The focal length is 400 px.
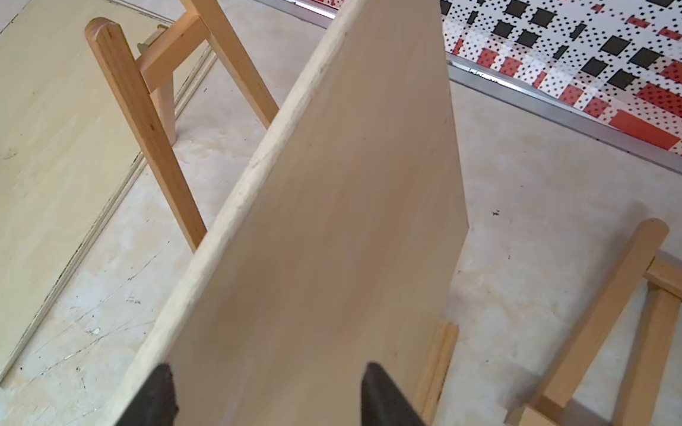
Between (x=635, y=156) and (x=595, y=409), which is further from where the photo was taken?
(x=635, y=156)

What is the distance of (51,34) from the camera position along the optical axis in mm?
494

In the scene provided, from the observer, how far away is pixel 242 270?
0.407 ft

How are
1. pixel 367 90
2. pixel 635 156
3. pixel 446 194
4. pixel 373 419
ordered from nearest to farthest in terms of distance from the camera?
pixel 373 419 → pixel 367 90 → pixel 446 194 → pixel 635 156

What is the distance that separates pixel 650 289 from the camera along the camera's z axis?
0.48 meters

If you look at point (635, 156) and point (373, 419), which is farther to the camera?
point (635, 156)

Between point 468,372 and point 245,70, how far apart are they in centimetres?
33.8

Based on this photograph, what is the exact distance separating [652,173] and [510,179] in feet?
0.52

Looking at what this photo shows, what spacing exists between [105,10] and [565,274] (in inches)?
26.44

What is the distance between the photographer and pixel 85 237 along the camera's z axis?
40.9 centimetres

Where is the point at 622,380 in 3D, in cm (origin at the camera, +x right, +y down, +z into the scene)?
(25.1, 14.0, 45.0)

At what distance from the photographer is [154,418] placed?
0.08m

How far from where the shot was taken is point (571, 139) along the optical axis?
53.8cm

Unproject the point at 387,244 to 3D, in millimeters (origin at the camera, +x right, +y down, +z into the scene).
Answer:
(23, 15, 234)

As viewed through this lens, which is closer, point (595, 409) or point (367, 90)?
point (367, 90)

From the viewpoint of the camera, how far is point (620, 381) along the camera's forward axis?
0.45m

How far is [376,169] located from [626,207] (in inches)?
16.91

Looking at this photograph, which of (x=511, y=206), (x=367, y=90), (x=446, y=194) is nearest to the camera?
(x=367, y=90)

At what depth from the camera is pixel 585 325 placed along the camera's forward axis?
44.3 centimetres

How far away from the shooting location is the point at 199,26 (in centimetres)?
26.2

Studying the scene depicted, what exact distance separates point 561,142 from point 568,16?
0.14m

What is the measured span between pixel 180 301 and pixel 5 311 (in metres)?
0.42

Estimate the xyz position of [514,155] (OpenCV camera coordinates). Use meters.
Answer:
(0.198, -0.068, 0.521)
